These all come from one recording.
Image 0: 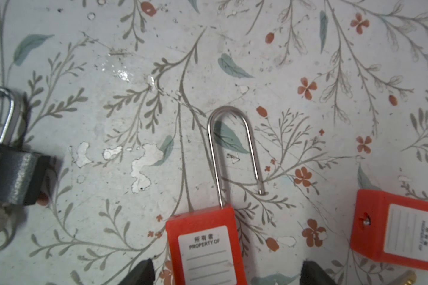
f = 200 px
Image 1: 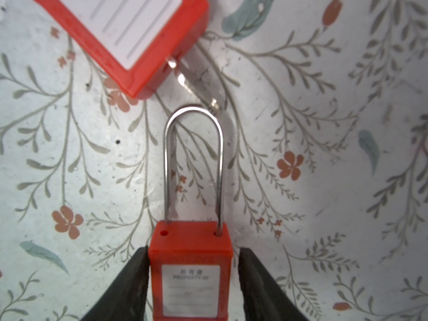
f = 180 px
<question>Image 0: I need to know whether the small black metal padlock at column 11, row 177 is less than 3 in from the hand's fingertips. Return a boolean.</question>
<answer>False</answer>
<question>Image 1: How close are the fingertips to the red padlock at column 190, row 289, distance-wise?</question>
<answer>0.7 in.</answer>
